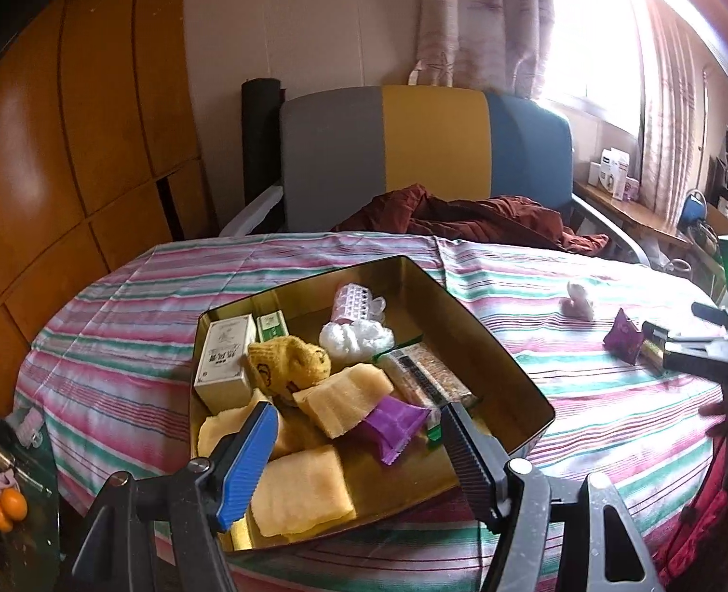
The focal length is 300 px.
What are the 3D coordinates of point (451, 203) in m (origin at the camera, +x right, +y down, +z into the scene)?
(0.211, -0.226, 0.671)

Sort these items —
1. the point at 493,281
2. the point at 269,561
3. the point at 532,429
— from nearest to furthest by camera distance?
the point at 269,561, the point at 532,429, the point at 493,281

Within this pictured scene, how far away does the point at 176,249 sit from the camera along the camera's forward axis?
0.620m

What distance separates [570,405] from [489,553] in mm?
175

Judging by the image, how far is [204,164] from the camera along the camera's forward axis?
121.5cm

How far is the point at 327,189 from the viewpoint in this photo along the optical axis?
101.7 cm

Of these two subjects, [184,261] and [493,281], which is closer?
[493,281]

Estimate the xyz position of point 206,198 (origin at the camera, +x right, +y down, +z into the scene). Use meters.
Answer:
(-0.765, -0.497, 1.251)

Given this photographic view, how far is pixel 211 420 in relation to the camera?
8.23 inches

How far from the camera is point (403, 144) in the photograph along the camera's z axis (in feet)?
3.025

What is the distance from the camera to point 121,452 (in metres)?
0.210

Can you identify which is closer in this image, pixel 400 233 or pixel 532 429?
pixel 532 429

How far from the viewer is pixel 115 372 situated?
0.307 m

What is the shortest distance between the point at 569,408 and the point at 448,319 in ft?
0.557

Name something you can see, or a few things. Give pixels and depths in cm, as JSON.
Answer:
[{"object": "tablecloth", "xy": [123, 326], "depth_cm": 39.4}, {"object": "tin tray", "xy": [500, 355], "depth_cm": 24.5}]

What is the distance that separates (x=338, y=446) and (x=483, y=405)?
142mm

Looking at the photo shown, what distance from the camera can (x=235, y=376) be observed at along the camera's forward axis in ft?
0.768

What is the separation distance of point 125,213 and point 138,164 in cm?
20.1
